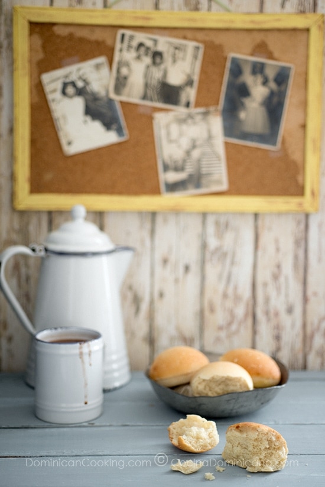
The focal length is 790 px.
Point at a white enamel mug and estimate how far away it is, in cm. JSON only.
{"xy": [68, 375], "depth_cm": 96.2}
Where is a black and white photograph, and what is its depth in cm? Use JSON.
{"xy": [83, 107], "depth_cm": 115.9}
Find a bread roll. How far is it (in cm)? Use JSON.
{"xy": [254, 447], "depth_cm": 88.3}
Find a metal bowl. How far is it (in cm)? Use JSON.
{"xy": [221, 401], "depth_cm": 95.4}
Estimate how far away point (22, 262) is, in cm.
117.8
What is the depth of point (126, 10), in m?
1.144
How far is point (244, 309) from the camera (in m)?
1.202
